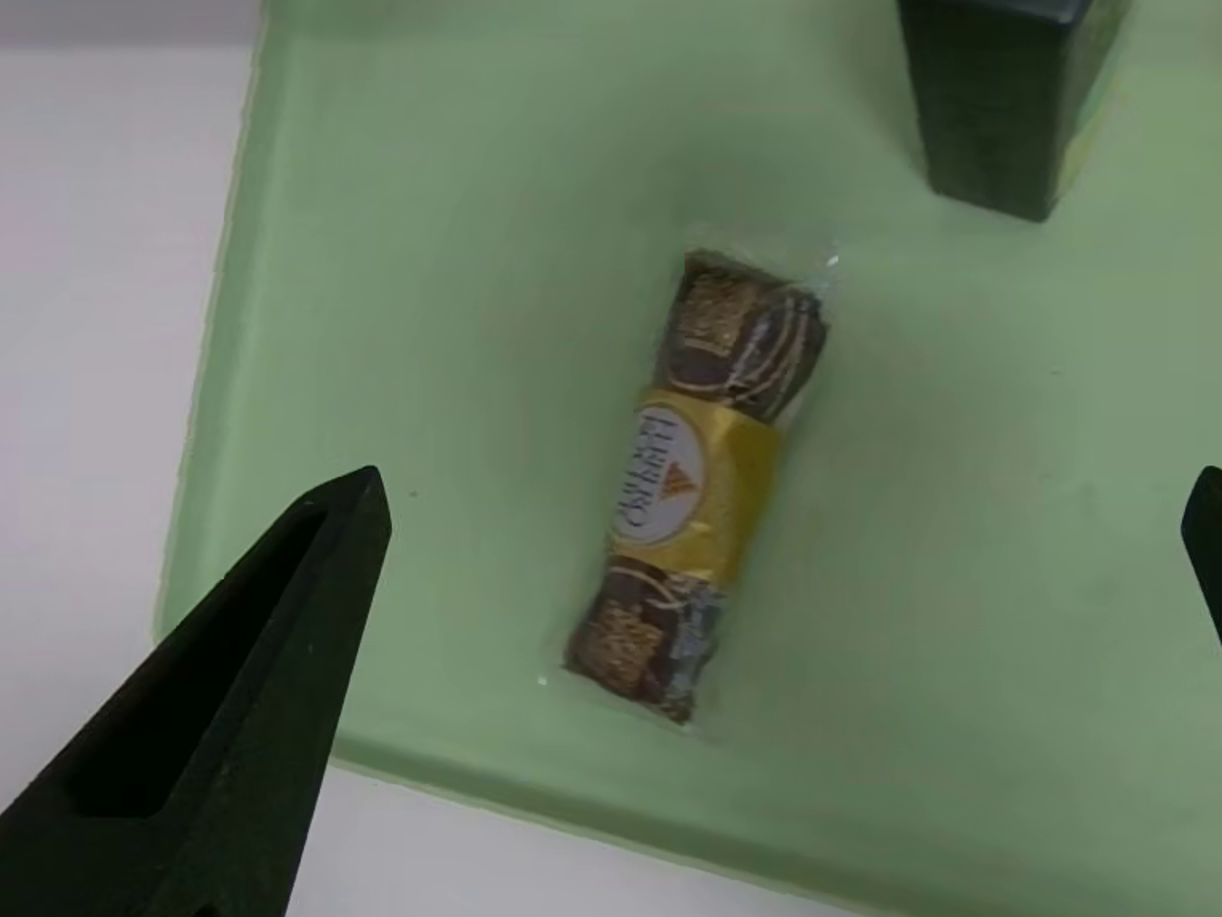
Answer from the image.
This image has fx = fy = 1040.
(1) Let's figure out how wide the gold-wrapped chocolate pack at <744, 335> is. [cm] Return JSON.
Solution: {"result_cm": 3.7}
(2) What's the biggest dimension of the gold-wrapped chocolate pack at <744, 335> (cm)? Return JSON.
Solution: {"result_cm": 11.3}
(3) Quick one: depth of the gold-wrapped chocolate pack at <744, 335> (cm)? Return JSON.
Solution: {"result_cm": 26.1}
